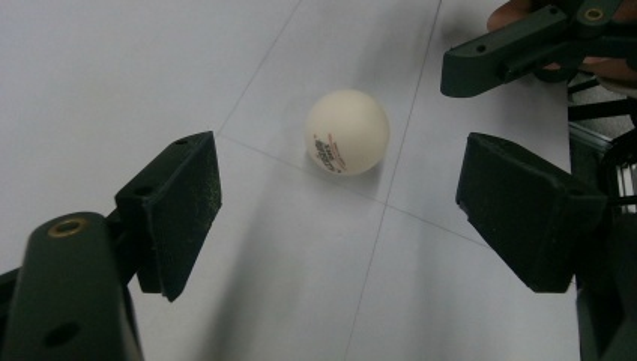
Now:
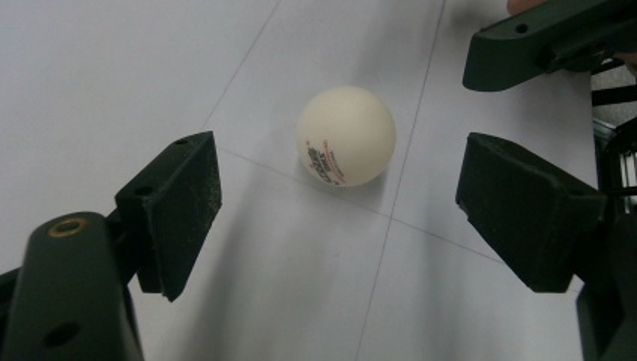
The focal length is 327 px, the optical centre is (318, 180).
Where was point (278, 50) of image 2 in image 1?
[288, 59]
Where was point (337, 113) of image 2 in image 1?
[340, 111]
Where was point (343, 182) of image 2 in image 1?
[344, 170]
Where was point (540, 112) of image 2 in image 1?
[521, 116]
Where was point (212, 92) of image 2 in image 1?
[231, 95]
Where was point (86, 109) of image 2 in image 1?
[124, 107]
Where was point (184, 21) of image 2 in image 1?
[206, 33]
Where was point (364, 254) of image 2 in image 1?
[362, 235]
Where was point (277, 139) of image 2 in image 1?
[287, 135]
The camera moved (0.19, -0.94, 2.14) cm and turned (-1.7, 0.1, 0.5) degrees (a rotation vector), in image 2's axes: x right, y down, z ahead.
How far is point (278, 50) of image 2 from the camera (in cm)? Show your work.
Match in image 1: (288, 59)
Lens distortion: small
Corrected for the turn = (288, 59) rotated by (1.7, -0.1, -0.5) degrees = (286, 48)
Disparity in x = 286 - 278 = 8 px, too small to triangulate
Depth: about 17.2 cm
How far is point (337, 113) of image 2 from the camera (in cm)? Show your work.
Match in image 1: (340, 111)
Lens distortion: small
Corrected for the turn = (340, 111) rotated by (1.7, -0.1, -0.5) degrees = (339, 101)
Disparity in y = 101 - 113 = -12 px
Pixels from centre = 101 - 180 = -79 px
Depth = (focal length * move down - pixels from centre * move ahead) / disparity = (327 * (-0.94) - (-79) * 2.14) / (-12) = (-307.38 - (-169.06)) / (-12) = -138.32 / (-12) = 11.5 cm
